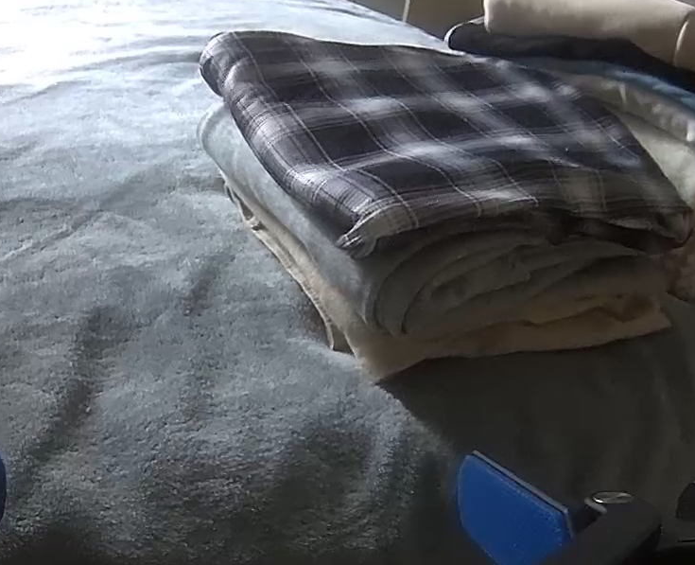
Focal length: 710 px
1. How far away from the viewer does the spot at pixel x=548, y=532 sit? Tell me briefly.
Around 10.8 cm.
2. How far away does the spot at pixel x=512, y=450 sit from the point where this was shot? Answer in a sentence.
The camera is 32.0 cm from the spot at pixel x=512, y=450.
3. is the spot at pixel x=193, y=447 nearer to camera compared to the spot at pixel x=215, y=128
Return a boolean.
true
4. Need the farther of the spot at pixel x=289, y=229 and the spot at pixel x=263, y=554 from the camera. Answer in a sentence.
That's the spot at pixel x=289, y=229.
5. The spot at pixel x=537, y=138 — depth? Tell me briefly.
Approximately 38.9 cm.
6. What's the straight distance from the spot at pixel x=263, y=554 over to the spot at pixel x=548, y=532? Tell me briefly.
About 17.3 cm apart.
